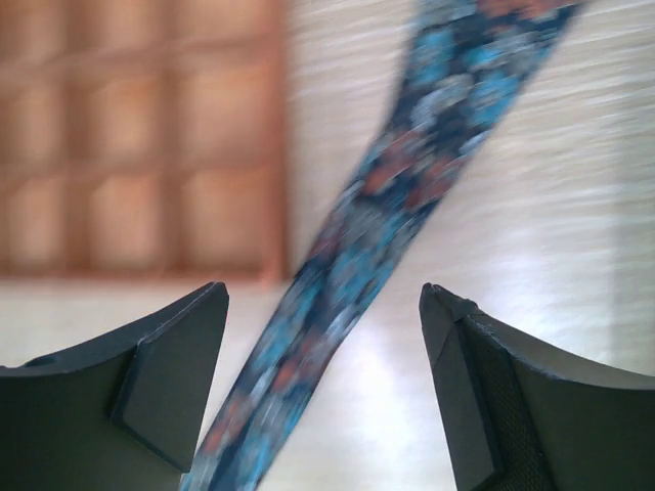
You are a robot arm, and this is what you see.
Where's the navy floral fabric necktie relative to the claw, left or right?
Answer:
I'd say right.
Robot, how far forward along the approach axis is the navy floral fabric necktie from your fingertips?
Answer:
21 centimeters in the pointing direction.
